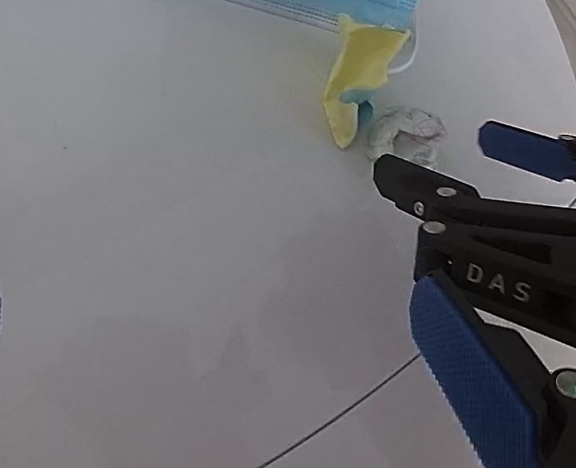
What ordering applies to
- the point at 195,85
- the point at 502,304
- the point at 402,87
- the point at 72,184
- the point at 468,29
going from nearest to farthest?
the point at 502,304 < the point at 72,184 < the point at 195,85 < the point at 402,87 < the point at 468,29

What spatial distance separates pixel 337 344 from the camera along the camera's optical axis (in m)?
0.232

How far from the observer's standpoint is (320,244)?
240mm

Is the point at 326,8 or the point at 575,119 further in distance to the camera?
the point at 575,119

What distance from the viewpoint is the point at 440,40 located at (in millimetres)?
293

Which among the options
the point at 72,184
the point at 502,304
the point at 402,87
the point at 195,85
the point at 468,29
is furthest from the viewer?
the point at 468,29

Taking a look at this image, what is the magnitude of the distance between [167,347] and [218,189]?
7.5 cm

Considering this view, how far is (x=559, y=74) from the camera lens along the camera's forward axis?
0.322 metres

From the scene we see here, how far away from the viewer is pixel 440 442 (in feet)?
0.777

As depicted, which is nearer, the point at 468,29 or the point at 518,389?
the point at 518,389

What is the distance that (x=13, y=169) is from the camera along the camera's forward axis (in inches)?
8.11

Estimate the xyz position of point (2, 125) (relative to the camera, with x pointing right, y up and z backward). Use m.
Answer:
(-0.133, 0.048, -0.208)

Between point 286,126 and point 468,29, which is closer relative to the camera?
point 286,126

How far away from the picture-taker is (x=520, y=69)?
0.309 metres

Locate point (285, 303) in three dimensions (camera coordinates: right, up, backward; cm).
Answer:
(-0.1, -3.2, -23.0)

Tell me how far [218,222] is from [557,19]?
1.726 metres

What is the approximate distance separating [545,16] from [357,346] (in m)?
0.289

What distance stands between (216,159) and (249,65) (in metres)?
0.056

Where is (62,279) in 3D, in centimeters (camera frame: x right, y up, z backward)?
(-9.5, -2.2, -20.3)

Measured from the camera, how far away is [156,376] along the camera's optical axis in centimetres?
20.7

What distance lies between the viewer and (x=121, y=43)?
23.3cm

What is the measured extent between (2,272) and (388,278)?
179mm

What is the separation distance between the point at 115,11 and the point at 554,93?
293mm
